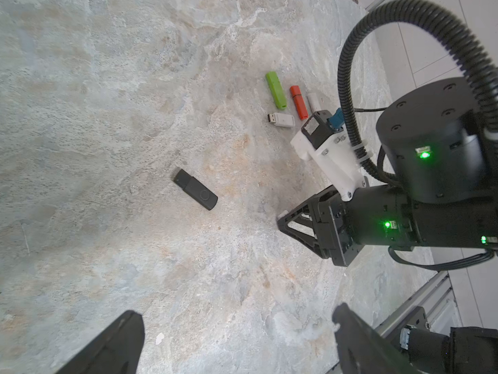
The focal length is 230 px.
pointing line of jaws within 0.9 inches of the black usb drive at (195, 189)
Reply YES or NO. NO.
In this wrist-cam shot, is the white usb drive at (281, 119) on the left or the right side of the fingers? right
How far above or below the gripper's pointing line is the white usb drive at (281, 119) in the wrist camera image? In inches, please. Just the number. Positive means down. -0.7
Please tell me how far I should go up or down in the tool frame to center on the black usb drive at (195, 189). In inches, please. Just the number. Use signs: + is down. 1.1
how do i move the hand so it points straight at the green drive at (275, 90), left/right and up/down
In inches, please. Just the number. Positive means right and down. 2.2, -2.1
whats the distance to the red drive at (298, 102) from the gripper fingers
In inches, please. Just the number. 14.0
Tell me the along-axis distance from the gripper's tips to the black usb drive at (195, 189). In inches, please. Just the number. 6.4
